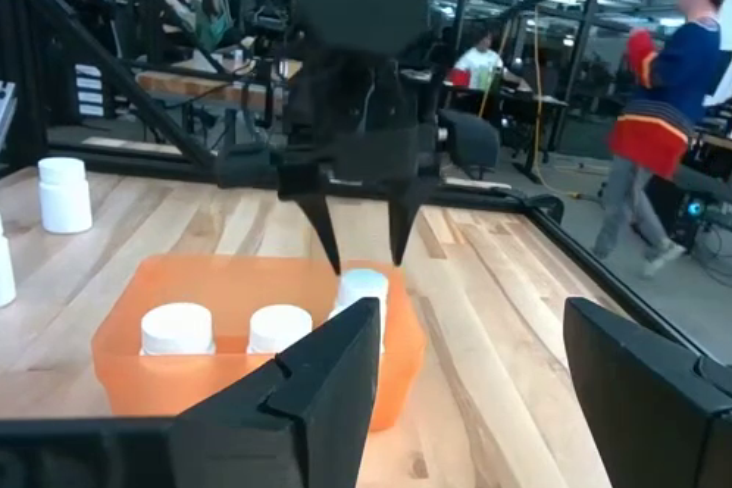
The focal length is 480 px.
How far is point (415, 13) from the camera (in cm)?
21.9
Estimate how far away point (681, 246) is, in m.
3.314
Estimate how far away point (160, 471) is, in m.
0.036
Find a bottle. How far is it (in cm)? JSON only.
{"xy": [63, 184], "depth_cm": 47.0}
